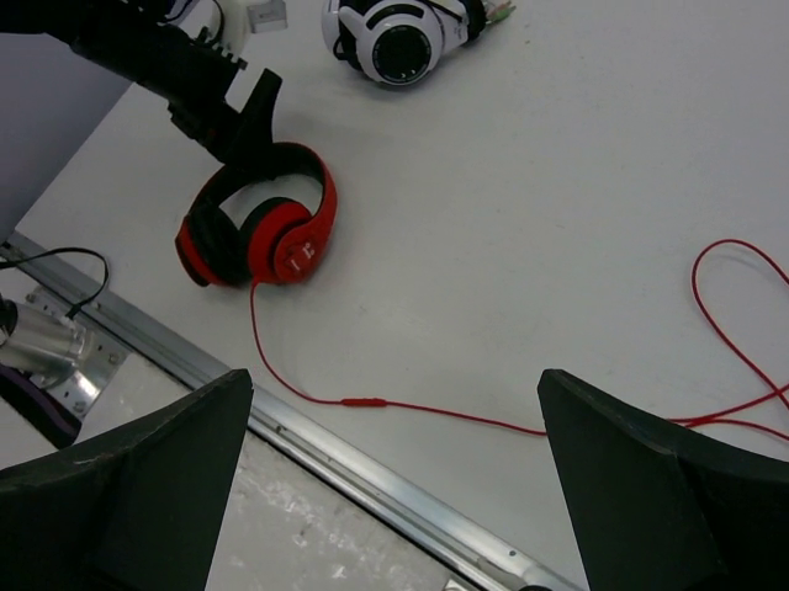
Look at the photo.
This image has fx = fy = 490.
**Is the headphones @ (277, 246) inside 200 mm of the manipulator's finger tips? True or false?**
False.

